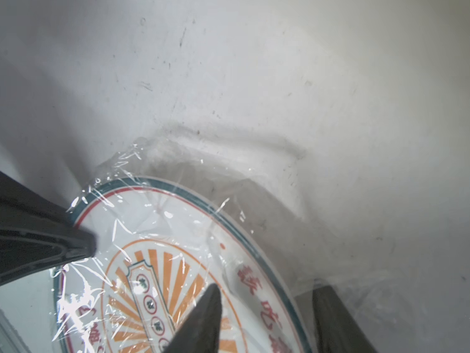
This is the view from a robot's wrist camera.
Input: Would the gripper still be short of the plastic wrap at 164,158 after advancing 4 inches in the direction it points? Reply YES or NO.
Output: NO.
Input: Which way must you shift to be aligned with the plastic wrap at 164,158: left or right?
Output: left
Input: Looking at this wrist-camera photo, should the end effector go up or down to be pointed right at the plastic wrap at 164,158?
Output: up
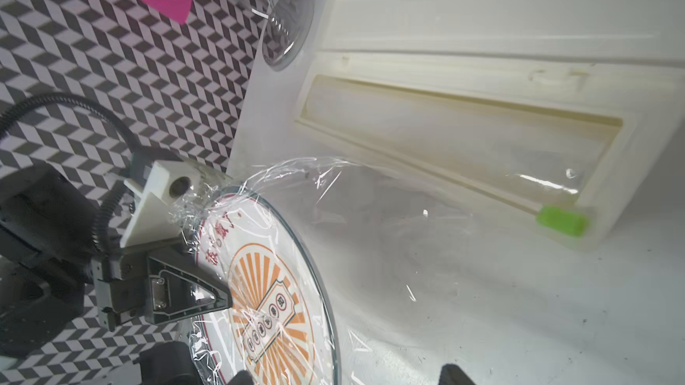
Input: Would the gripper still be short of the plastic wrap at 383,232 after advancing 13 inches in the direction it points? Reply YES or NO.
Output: NO.
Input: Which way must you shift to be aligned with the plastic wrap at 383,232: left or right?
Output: right
